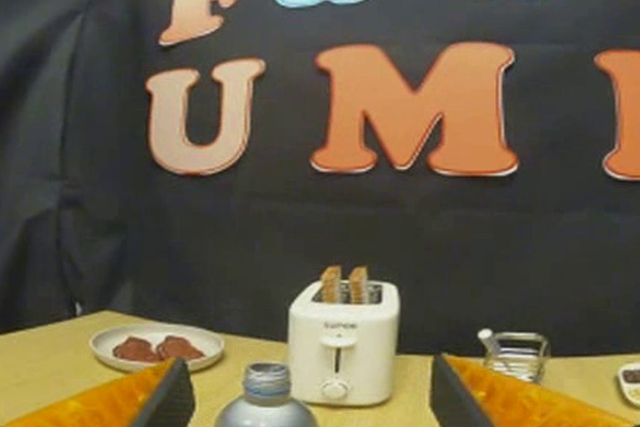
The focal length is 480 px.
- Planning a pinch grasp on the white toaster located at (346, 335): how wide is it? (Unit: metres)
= 0.123
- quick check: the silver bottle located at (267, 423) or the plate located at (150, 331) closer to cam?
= silver bottle
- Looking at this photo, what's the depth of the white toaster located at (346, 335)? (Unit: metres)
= 0.505
